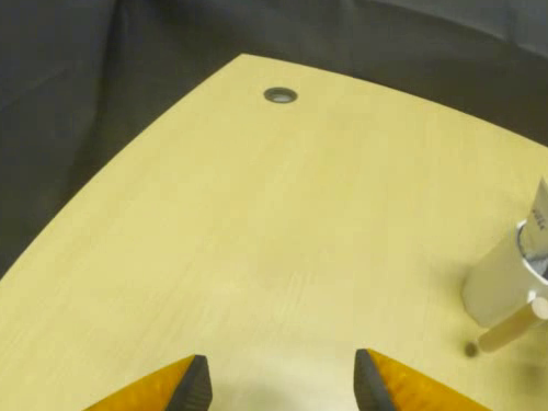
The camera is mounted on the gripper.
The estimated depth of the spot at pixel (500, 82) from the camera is 54.9 cm.
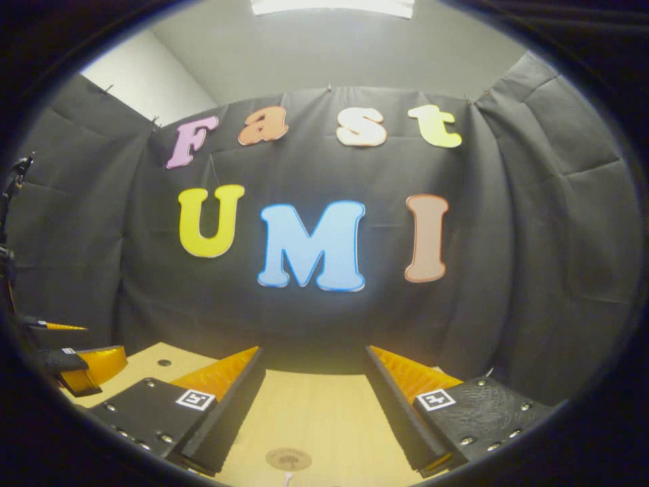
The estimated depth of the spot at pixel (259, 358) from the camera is 12.2 cm.
